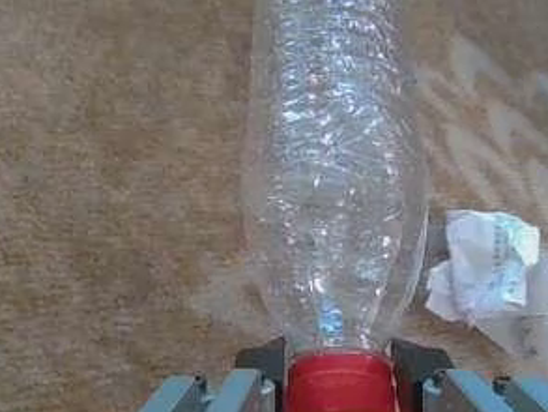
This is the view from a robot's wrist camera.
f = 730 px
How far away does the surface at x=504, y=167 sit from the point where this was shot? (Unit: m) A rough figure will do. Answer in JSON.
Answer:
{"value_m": 0.37}
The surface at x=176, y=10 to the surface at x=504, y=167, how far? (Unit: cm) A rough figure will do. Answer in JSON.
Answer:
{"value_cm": 18}
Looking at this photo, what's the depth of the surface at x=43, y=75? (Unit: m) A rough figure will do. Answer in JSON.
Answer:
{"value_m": 0.29}
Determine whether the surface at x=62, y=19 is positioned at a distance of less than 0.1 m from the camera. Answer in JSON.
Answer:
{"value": false}
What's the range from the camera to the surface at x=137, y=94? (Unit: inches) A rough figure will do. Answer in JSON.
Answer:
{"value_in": 12}
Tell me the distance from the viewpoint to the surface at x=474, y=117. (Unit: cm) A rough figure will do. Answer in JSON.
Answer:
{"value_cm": 39}
